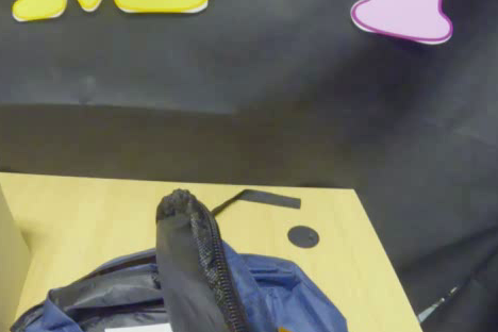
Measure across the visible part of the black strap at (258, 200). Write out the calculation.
Actual span ≈ 14.5 cm
Edges: (222, 203), (296, 197)
Apparent span = √((296 − 222)² + (203 − 197)²) = 74 px
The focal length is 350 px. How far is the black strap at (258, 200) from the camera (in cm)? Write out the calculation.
Depth = focal length × actual span / apparent span = 350 × 14.5 / 74 = 68.6 cm
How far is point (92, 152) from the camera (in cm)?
61.3
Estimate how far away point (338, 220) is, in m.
0.640
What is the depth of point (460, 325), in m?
0.758
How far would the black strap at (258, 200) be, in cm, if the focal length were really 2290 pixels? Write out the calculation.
Depth = focal length × actual span / apparent span = 2290 × 14.5 / 74 = 448.7 cm
